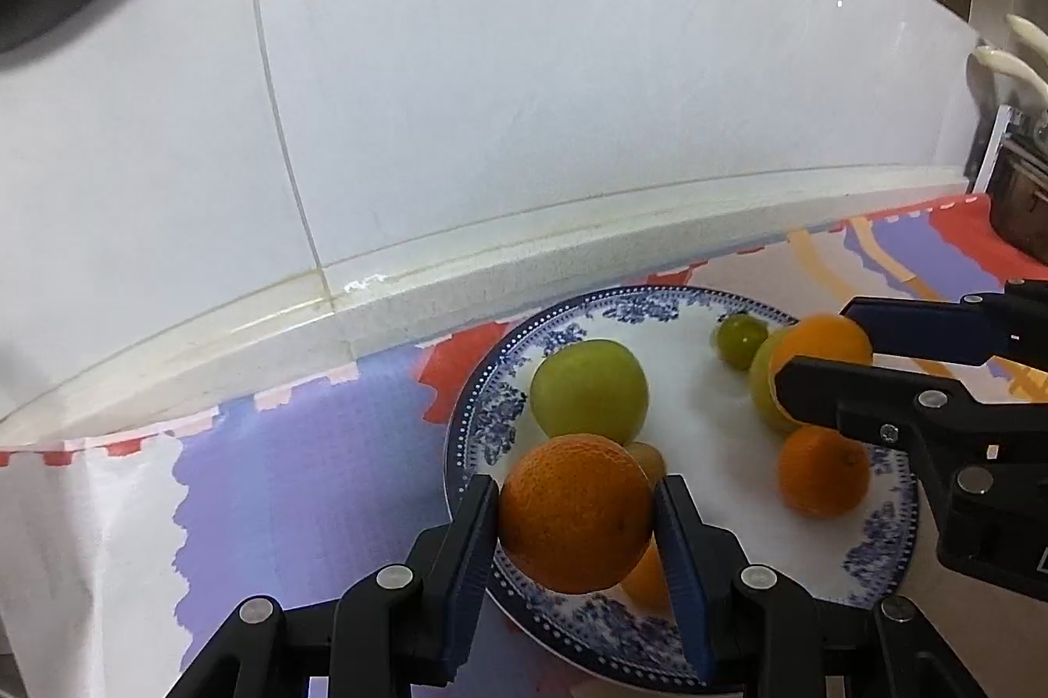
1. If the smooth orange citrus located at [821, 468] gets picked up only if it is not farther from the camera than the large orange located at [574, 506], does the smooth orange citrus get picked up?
No
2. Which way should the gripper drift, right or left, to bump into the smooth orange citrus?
Right
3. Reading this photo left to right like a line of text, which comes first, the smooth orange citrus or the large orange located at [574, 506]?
The large orange
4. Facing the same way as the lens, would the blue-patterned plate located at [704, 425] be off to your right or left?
Right
